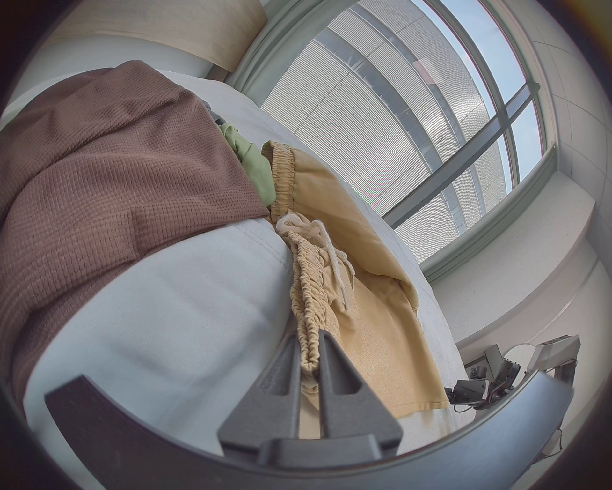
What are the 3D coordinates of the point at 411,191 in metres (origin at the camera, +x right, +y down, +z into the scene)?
(0.924, -0.474, 1.255)

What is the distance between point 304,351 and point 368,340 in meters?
0.148

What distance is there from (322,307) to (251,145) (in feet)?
0.600

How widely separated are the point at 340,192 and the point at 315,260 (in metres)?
0.106

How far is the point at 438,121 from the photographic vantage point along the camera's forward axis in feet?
2.818

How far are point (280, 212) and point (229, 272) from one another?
4.79 inches

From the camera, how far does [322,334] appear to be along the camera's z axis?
76 millimetres

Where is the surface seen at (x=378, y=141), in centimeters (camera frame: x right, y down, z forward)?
(51.4, -74.0, 100.5)

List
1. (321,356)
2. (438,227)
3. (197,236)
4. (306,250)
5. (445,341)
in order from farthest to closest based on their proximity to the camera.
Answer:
(438,227), (445,341), (306,250), (197,236), (321,356)

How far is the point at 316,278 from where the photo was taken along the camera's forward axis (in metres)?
0.113

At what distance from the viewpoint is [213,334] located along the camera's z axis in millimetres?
68

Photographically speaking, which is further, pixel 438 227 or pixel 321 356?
pixel 438 227

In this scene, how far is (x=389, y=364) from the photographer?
6.70 inches

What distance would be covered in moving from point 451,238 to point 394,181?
1028 millimetres

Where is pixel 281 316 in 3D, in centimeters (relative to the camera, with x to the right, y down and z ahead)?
(-1.6, 4.7, 10.3)

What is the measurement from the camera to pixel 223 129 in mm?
150

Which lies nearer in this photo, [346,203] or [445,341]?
[346,203]

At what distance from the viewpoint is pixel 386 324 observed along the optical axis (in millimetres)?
219

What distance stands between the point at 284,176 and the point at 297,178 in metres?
0.016

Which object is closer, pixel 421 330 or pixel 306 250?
pixel 306 250

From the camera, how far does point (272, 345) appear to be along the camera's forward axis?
0.093 metres

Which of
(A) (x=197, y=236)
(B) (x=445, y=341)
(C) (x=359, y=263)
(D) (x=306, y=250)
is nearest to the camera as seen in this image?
(A) (x=197, y=236)

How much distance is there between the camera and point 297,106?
2.805ft
